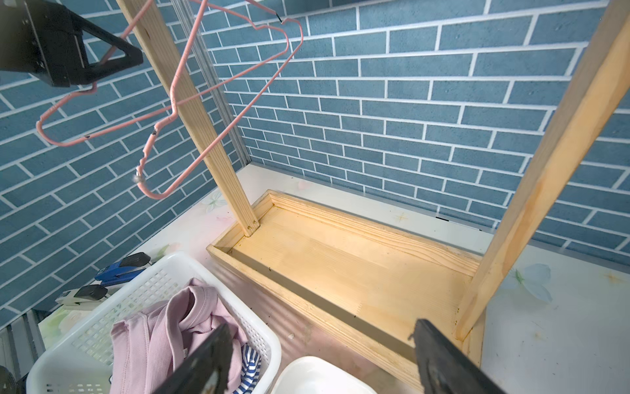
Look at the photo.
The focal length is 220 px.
[INFO] true distance the point at x=381, y=88 to the point at x=255, y=167: 58 centimeters
[INFO] shallower of the point at x=78, y=43 and the point at x=436, y=350: The point at x=436, y=350
[INFO] sensor-to-point at x=381, y=88 distance: 51 centimeters
